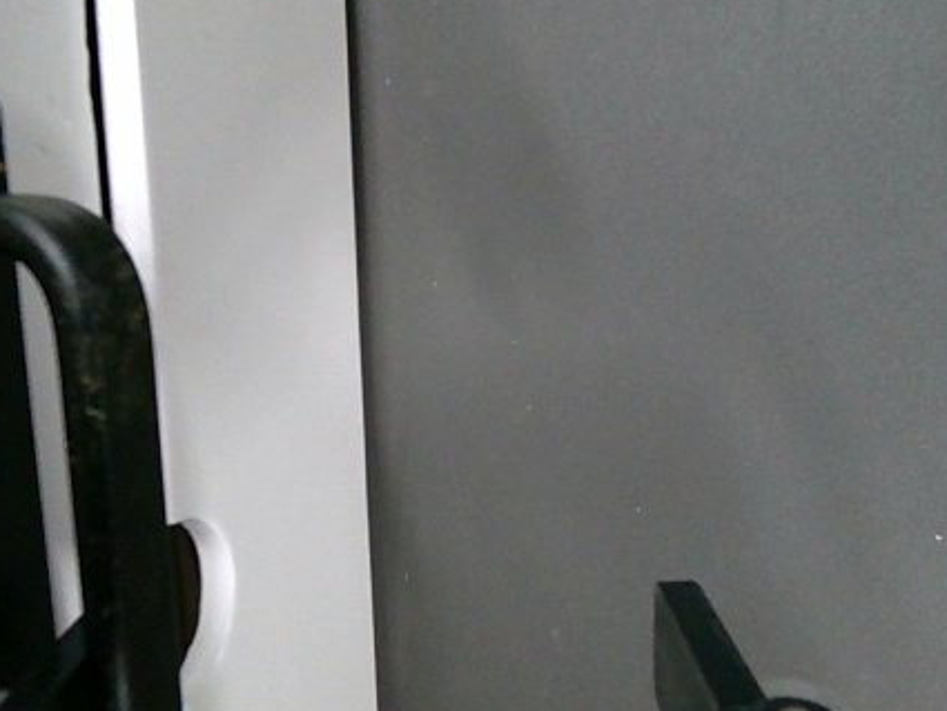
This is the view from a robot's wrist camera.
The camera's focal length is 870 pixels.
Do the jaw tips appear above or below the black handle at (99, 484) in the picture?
below
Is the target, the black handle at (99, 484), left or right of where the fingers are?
left
